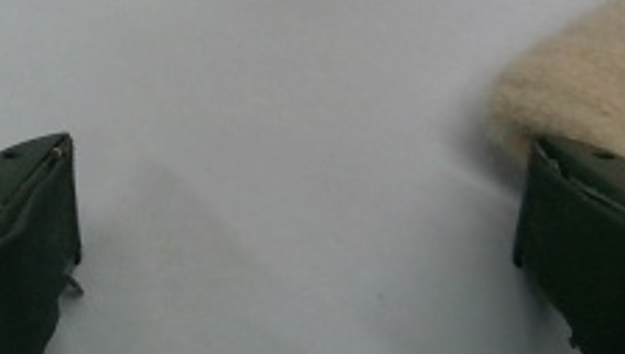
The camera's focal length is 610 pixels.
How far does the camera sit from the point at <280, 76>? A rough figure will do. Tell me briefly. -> About 12 cm.
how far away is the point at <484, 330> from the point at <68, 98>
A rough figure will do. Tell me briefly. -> ~9 cm
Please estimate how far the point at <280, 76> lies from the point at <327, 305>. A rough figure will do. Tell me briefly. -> About 5 cm, straight-line.
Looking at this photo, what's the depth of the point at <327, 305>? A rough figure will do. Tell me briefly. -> Maybe 10 cm.
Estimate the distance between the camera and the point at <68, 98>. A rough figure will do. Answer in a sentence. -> The depth is 12 cm.
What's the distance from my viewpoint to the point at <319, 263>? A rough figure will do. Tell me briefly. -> Around 11 cm.
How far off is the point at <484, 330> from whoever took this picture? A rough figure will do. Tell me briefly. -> 10 cm from the camera.
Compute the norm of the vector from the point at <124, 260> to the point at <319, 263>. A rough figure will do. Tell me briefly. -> Just about 3 cm.
